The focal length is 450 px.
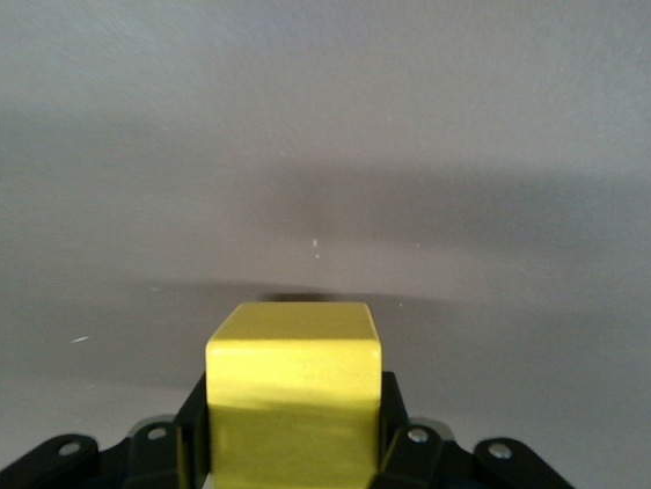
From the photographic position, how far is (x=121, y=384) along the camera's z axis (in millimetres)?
204

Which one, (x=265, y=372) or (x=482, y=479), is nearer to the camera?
(x=482, y=479)

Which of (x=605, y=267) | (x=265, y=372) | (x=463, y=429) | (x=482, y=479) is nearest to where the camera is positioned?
(x=482, y=479)

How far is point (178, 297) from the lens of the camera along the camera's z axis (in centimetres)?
19.2

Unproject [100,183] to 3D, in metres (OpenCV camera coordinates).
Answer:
(-0.089, -0.024, 0.177)

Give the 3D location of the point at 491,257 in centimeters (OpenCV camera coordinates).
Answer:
(7.0, 0.6, 18.8)

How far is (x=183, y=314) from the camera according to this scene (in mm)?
194

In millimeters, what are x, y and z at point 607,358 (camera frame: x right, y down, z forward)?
(129, 52, 203)

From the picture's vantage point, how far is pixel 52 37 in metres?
0.162

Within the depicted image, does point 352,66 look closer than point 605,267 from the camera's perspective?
Yes

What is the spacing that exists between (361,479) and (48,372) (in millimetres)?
150

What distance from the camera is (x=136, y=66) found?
165 mm

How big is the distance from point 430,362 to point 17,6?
0.214 m

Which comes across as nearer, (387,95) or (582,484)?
(387,95)

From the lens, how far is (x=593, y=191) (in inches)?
7.10

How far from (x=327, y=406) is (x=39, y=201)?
0.458 feet

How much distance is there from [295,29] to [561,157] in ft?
0.376

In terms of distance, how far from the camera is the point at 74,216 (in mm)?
181

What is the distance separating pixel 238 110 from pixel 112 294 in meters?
0.094

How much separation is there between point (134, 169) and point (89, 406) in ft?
0.370

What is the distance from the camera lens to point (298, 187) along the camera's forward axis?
0.179m

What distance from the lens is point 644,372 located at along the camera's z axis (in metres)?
0.205

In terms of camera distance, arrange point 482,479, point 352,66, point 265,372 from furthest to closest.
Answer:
point 352,66 > point 265,372 > point 482,479
